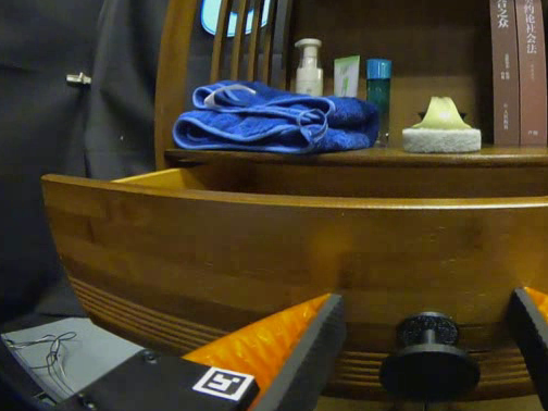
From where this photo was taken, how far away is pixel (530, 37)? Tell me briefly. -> 321 mm, roughly.
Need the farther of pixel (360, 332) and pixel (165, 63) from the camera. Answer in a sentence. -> Pixel (165, 63) is further.
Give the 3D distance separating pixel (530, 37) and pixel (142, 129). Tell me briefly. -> Looks like 1166 mm.
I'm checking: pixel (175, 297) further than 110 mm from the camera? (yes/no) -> Yes
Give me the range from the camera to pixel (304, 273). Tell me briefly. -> Maybe 152 mm.
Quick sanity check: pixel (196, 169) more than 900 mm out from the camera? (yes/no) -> No
